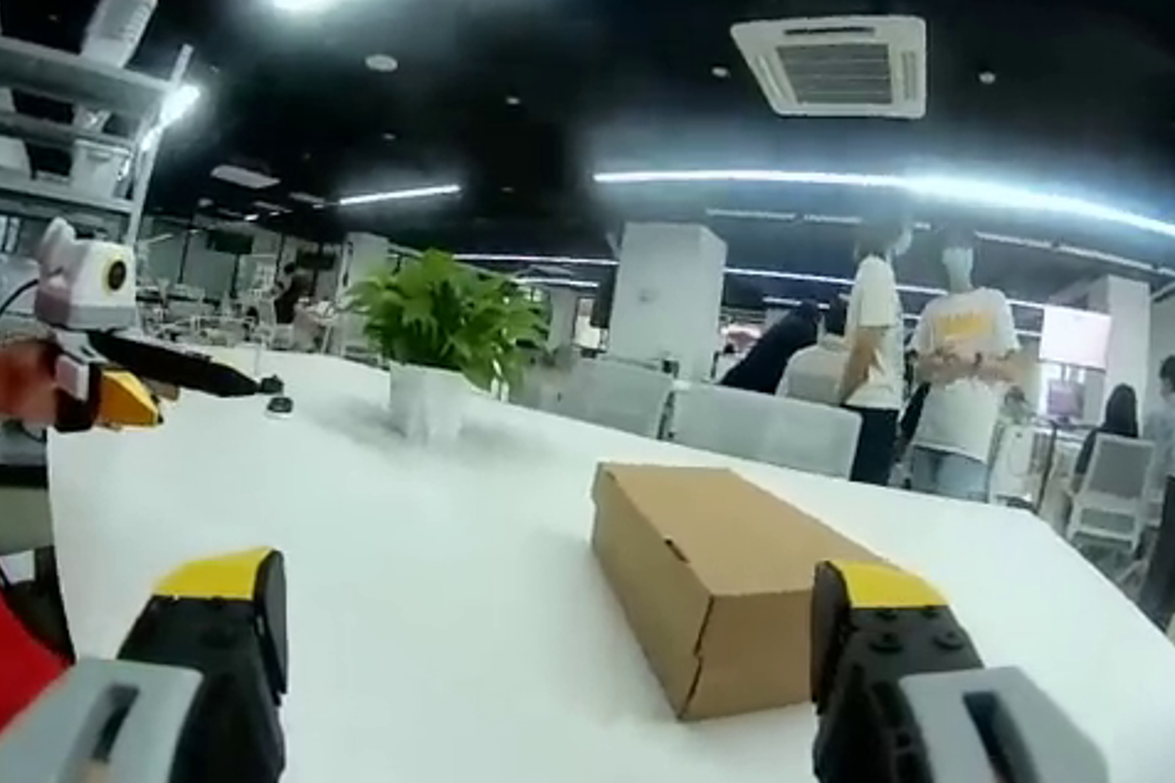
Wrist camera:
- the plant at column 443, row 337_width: 7.0 inches
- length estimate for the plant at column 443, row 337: 13.7 inches
